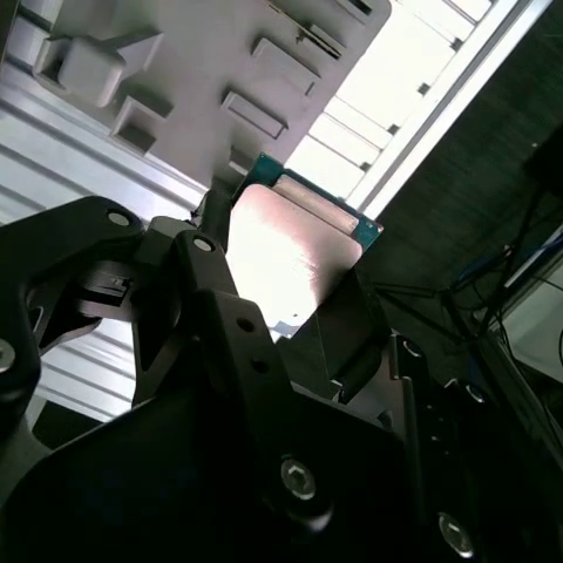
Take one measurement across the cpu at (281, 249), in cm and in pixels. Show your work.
True span: about 4.0 cm
Edge pixels: (229, 218), (335, 282)
Apparent span = sqrt((335 - 229)^2 + (282 - 218)^2) = 124 px
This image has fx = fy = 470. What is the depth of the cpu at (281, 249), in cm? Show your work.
Distance from the camera = focal length * true span / apparent span = 470 * 4.0 / 124 = 15.2 cm
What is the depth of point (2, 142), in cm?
42.3
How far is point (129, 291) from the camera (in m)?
0.104
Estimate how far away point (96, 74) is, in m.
0.254
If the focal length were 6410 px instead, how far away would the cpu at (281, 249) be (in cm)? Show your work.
Distance from the camera = focal length * true span / apparent span = 6410 * 4.0 / 124 = 206.8 cm
